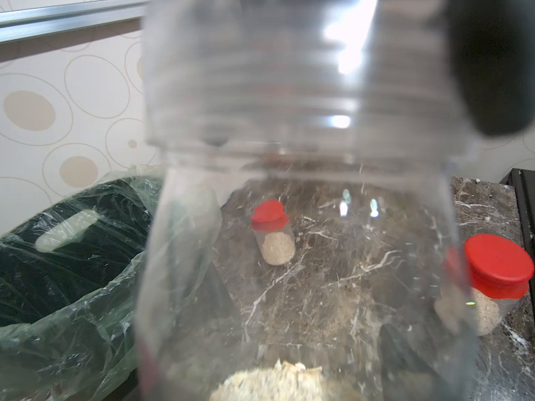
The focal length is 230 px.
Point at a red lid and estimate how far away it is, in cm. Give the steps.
Position in the image: (501, 266)
Edge pixels: (499, 236), (499, 298)
Span in pixels = 298 - 236 = 62 px
Physical span ≈ 7.0 cm
Distance = focal length · physical span / span in pixels = 230 · 7.0 / 62 = 26.0 cm
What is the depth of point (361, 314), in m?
0.348
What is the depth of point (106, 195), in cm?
29.8
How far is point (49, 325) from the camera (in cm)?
15.0
